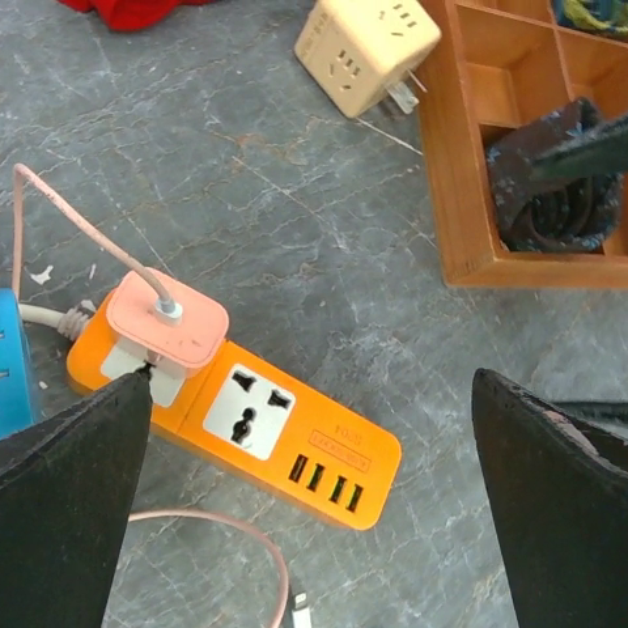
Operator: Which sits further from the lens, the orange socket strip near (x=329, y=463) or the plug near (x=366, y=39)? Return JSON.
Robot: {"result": "plug"}
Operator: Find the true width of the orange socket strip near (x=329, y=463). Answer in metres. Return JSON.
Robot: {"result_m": 0.050}
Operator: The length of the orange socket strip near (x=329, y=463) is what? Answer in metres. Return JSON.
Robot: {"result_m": 0.110}
